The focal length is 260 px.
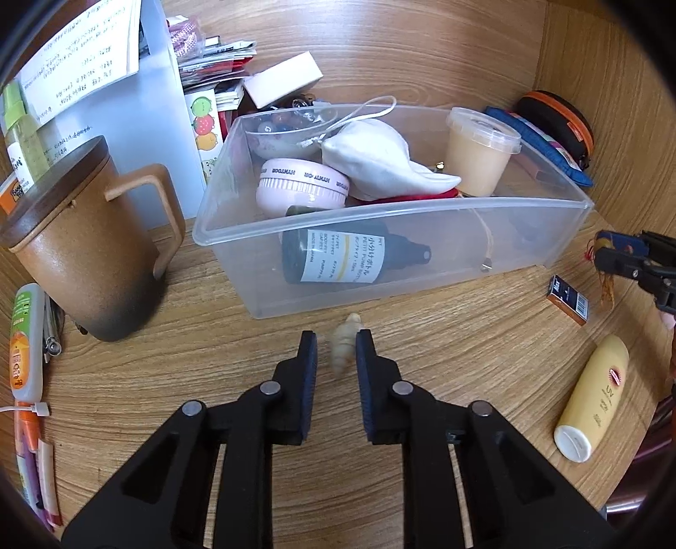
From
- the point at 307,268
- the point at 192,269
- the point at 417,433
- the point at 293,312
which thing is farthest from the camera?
the point at 192,269

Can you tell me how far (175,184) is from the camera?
0.186 meters

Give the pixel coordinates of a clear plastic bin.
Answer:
(423, 270)

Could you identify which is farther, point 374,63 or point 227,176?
point 374,63

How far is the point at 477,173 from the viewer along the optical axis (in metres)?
0.179

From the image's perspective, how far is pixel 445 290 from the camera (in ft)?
0.543

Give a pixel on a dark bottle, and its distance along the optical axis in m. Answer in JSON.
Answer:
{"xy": [338, 258], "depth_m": 0.119}

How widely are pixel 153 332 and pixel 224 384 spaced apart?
0.220 ft

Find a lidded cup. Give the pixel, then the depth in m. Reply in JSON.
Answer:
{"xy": [480, 152], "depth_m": 0.163}

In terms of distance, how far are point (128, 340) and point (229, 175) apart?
0.436 ft

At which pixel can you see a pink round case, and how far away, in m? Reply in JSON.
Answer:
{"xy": [302, 188], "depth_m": 0.144}

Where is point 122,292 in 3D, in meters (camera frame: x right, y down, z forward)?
(-0.128, 0.011, 0.114)

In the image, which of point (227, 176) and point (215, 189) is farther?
point (227, 176)

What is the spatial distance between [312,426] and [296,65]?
0.932 ft

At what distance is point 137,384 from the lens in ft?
0.378

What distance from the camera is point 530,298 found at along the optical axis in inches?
6.32

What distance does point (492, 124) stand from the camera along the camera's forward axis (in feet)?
0.558

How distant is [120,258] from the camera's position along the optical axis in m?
0.108

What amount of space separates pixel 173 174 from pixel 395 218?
7.56 inches

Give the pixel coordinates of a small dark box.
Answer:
(568, 299)

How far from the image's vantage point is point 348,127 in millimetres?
136

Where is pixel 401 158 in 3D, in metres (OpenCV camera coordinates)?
(0.038, -0.068, 0.141)

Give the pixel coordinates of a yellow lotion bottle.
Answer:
(594, 397)
